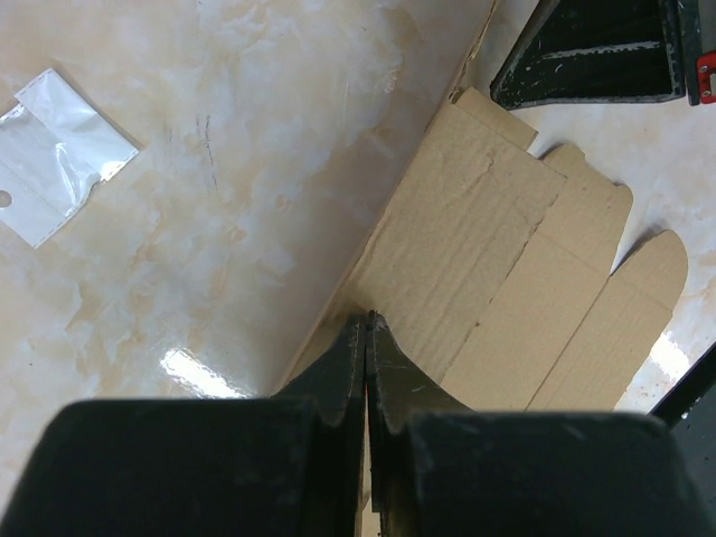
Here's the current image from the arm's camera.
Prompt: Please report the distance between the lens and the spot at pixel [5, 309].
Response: Around 217 mm

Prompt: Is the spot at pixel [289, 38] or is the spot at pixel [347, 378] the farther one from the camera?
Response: The spot at pixel [289, 38]

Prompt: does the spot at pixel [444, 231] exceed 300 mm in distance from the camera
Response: No

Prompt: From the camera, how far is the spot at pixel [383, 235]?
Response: Around 145 mm

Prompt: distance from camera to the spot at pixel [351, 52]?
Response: Around 217 mm

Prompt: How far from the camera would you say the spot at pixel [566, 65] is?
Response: Around 182 mm

